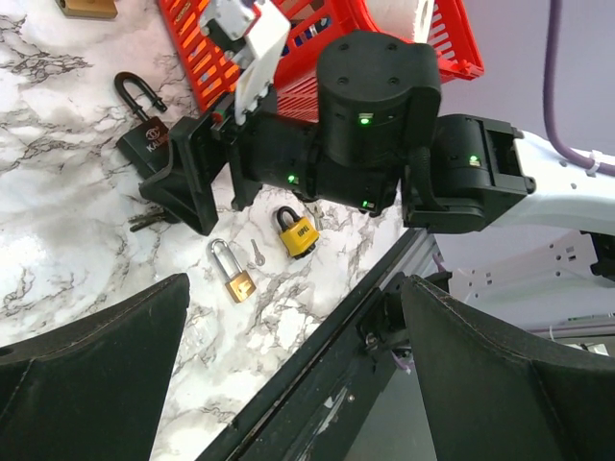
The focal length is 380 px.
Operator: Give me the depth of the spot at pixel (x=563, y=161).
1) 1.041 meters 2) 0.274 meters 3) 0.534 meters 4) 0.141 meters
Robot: 2
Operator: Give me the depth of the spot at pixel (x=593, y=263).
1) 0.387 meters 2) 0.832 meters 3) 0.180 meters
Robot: 1
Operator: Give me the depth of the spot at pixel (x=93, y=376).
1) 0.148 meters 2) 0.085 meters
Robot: 2
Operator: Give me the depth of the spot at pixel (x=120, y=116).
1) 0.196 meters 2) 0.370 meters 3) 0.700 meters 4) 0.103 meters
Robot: 2
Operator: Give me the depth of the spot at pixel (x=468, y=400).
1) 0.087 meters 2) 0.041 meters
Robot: 1
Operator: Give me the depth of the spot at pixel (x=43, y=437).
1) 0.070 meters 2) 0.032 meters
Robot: 1
